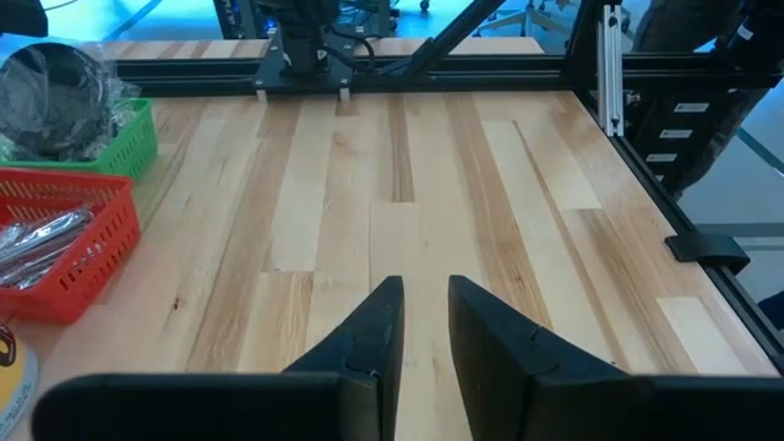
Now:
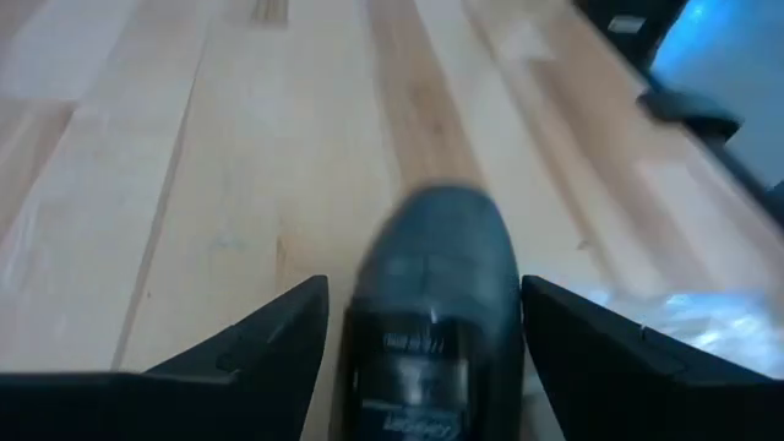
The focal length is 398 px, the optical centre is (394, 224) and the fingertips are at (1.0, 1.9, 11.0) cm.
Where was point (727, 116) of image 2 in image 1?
[735, 254]
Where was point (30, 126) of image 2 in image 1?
[295, 291]
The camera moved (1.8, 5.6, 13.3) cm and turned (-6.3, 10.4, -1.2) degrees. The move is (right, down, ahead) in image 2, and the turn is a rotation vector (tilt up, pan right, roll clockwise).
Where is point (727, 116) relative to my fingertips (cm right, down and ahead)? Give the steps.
In image 1: (735, 254)
Lens distortion: small
Without the rotation = (735, 254) rotated by (6.3, -10.4, 1.2) degrees = (625, 215)
Parallax in x = 625 − 727 = -102 px
Pixels from centre = 625 − 394 = 231 px
Depth = (focal length × move right − pixels from centre × move ahead) ÷ parallax = (398 × 1.8 − 231 × 13.3) ÷ (-102) = (716.4 − 3072.3) ÷ (-102) = -2355.9 ÷ (-102) = 23.1 cm
Right of the camera ≈ 19.6 cm
Down from the camera ≈ -6.3 cm
From the fingertips = (right, down, depth) − fingertips = (19.6, -6.3, 23.1) − (1.0, 1.9, 11.0) = (18.6, -8.2, 12.1) cm
Between the fingers? no
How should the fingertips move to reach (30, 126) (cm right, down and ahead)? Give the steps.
In image 1: (295, 291)
Lens distortion: small
Without the rotation = (295, 291) rotated by (6.3, -10.4, 1.2) degrees = (214, 246)
Parallax in x = 214 − 30 = 184 px
Pixels from centre = 214 − 394 = -180 px
Depth = (focal length × move right − pixels from centre × move ahead) ÷ parallax = (398 × 1.8 − (-180) × 13.3) ÷ 184 = (716.4 − (-2394)) ÷ 184 = 3110.4 ÷ 184 = 16.9 cm
Right of the camera ≈ -15.7 cm
Down from the camera ≈ -4.2 cm
From the fingertips = (right, down, depth) − fingertips = (-15.7, -4.2, 16.9) − (1.0, 1.9, 11.0) = (-16.7, -6.1, 5.9) cm
Between the fingers? no
